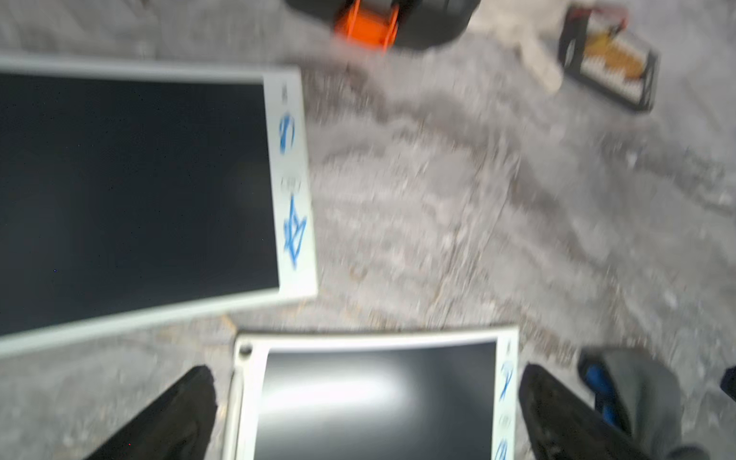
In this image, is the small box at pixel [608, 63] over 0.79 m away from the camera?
no
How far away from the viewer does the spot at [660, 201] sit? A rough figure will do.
0.40 m
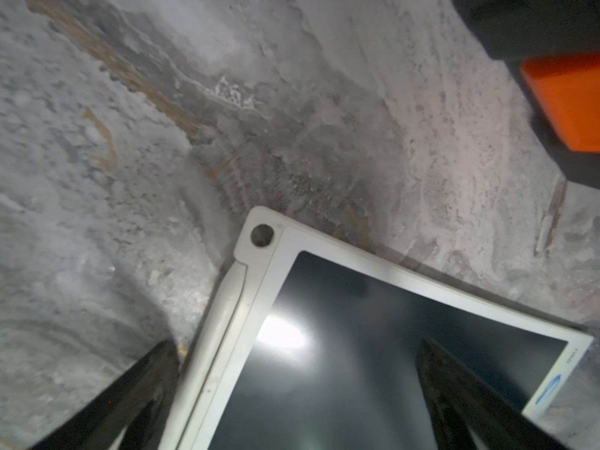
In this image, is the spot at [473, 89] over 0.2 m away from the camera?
no
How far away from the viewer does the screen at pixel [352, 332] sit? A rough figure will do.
0.12 m
